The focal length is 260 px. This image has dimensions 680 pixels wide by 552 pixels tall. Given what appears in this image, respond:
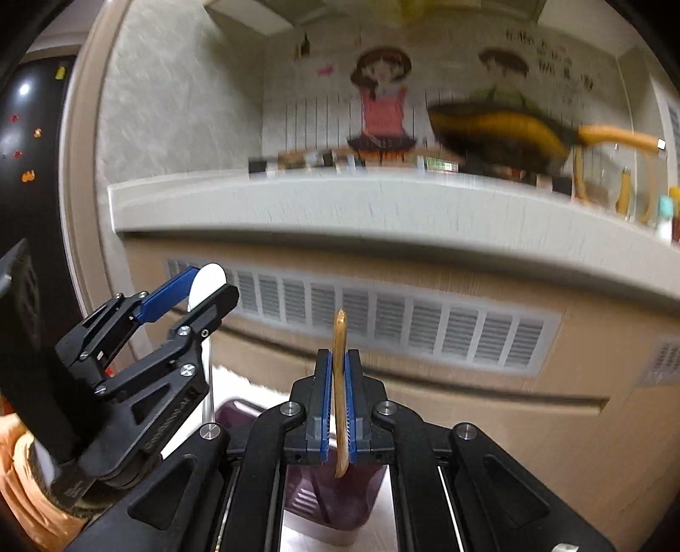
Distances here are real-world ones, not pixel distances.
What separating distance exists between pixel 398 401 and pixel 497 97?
2.712 ft

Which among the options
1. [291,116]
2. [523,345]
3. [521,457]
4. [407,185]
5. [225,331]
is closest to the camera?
[407,185]

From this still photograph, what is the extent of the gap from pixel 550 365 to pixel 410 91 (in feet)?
2.576

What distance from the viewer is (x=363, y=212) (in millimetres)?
214

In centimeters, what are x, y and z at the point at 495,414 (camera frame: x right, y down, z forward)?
(19.5, 15.6, 25.5)

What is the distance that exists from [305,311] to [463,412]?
235 millimetres

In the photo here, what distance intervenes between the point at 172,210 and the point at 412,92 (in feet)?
2.383

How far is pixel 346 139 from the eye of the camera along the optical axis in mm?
740

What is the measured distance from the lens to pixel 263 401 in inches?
14.91

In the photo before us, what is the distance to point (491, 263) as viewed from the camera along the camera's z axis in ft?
0.683

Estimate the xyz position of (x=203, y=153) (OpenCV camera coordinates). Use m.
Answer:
(-0.402, -0.404, 0.631)

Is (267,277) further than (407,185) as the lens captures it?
Yes

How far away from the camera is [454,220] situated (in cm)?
18.7

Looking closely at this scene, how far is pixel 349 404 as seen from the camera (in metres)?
0.084

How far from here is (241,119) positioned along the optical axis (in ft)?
2.368

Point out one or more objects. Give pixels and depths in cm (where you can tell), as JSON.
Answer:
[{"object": "white spoon", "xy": [206, 278], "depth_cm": 17.4}, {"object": "purple holder", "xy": [336, 497]}, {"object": "wooden handle", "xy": [618, 136]}, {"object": "thin tan wooden utensil", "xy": [340, 340], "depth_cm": 13.0}]

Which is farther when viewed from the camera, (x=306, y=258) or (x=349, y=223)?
(x=306, y=258)

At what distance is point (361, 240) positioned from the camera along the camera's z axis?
251mm
